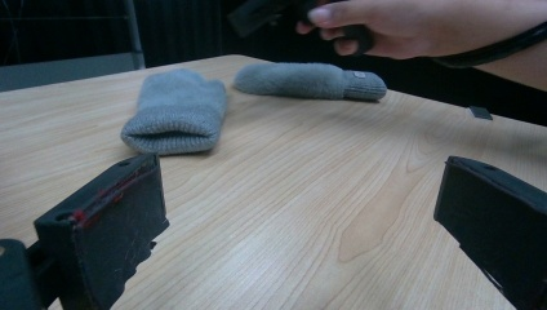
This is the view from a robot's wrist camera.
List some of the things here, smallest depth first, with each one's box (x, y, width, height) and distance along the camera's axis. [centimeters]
1. gray knit mitten: [121, 70, 106, 85], 25.1 cm
2. gray knit mitten: [234, 63, 153, 38], 39.7 cm

